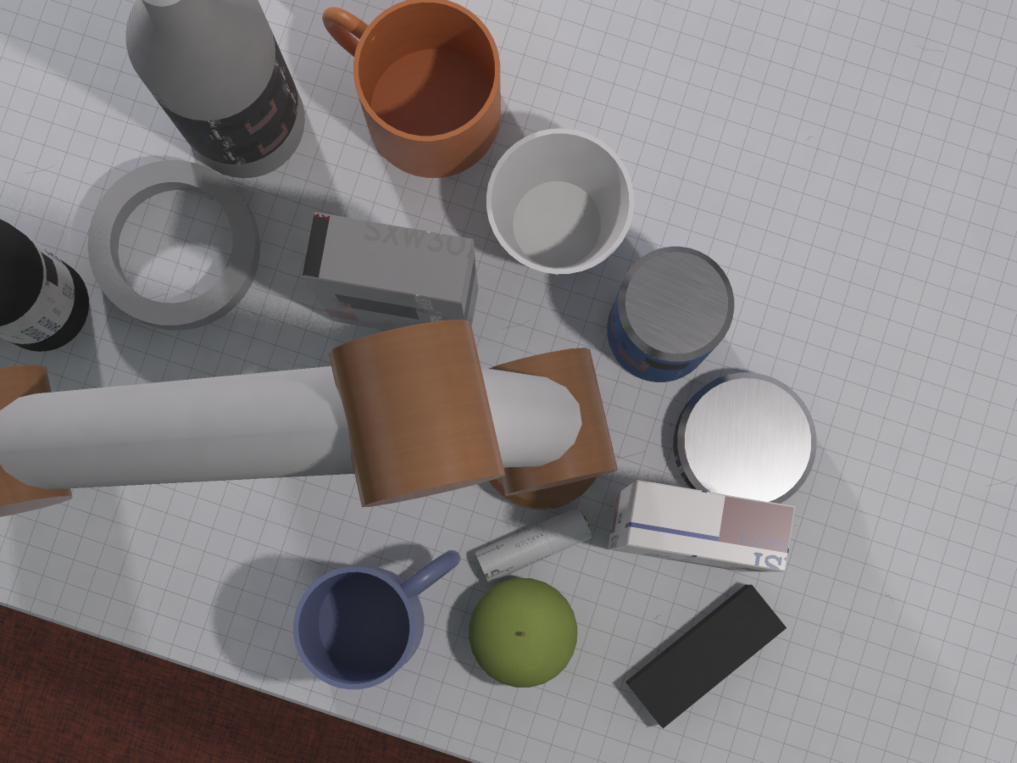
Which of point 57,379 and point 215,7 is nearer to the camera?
point 215,7

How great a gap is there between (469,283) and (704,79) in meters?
0.25

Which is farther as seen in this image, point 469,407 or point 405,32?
point 405,32

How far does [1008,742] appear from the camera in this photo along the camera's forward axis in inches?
44.62

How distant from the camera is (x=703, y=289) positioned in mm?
1039

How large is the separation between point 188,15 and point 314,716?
3.743ft

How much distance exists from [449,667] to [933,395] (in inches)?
13.65

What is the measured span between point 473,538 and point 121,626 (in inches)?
8.82

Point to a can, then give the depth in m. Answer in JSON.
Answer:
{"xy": [746, 438], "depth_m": 1.117}

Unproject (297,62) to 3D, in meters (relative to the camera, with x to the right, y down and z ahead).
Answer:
(-0.135, -0.204, 1.177)

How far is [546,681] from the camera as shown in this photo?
1.10 m

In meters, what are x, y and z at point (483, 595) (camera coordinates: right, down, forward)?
(-0.015, 0.129, 1.108)

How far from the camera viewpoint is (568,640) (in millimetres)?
1091

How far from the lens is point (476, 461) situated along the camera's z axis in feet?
2.40

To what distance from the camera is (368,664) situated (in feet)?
3.72

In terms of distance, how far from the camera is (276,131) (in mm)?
1101

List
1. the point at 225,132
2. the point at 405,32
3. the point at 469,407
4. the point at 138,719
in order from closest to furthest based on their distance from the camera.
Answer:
1. the point at 469,407
2. the point at 225,132
3. the point at 405,32
4. the point at 138,719

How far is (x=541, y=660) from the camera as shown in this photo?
3.553 ft
